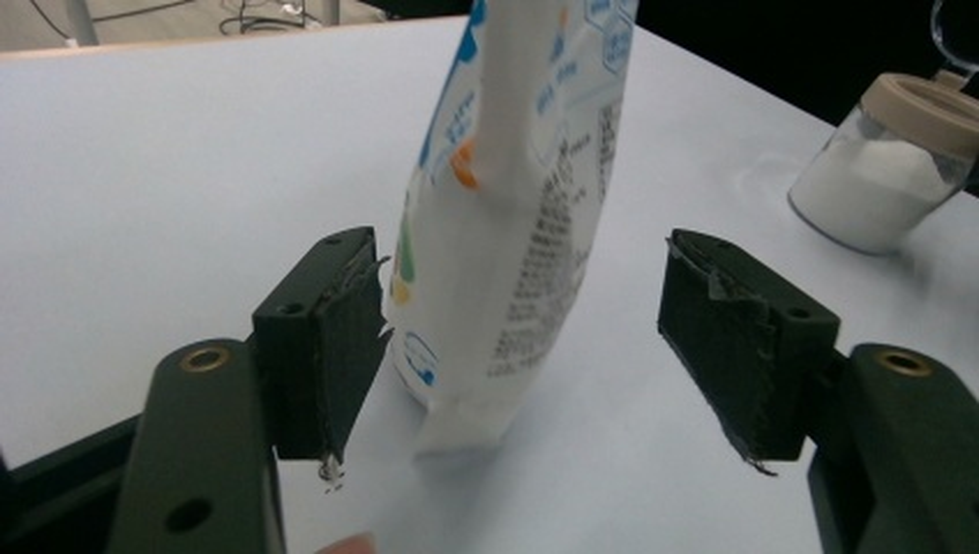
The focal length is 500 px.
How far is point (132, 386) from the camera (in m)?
0.160
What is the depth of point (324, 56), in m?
0.360
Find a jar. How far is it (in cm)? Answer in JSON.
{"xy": [887, 169], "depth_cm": 30.5}
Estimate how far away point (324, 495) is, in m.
0.151
